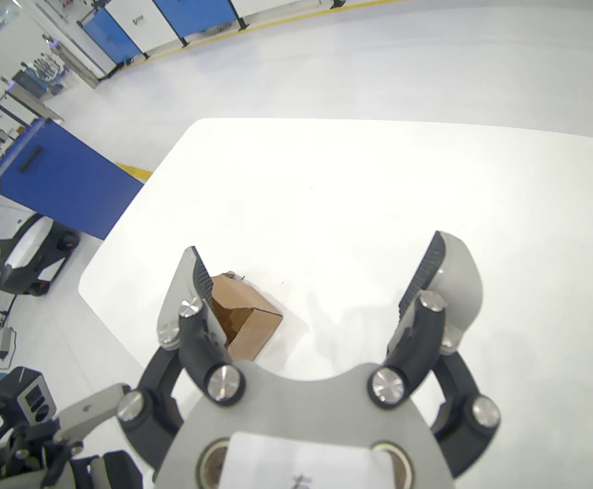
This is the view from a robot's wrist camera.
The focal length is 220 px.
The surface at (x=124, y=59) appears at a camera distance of 4433 mm.
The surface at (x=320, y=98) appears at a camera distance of 1731 mm.
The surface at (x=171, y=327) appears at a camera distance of 79 mm.
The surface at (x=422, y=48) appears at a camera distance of 1605 mm.
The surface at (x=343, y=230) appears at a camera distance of 364 mm.
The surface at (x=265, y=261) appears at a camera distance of 383 mm.
